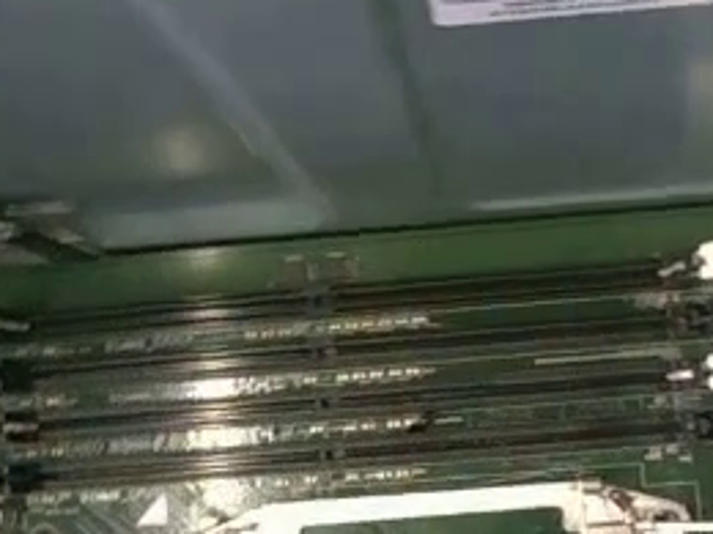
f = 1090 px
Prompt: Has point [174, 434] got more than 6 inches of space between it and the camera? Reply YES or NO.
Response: YES

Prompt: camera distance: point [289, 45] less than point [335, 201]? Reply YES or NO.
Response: YES

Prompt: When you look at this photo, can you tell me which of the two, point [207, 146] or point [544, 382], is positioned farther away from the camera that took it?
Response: point [544, 382]

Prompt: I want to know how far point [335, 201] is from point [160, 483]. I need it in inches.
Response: about 2.7 inches

